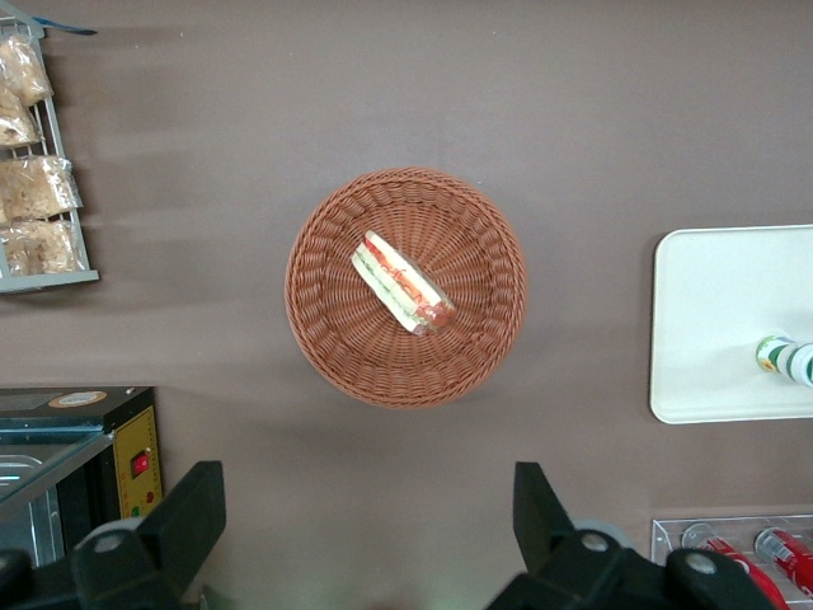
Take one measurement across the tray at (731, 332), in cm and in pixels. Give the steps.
Physical size ≈ 25.9 cm
Edge pixels: (731, 228), (731, 421)
Apparent size = 421 - 228 = 193 px
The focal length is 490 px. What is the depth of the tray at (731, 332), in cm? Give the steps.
Distance from the camera = focal length * physical size / apparent size = 490 * 25.9 / 193 = 65.8 cm
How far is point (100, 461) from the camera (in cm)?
55.0
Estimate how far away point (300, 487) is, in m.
0.667
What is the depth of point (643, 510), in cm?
68.9
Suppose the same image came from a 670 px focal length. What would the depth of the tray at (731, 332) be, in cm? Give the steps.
Distance from the camera = focal length * physical size / apparent size = 670 * 25.9 / 193 = 89.9 cm
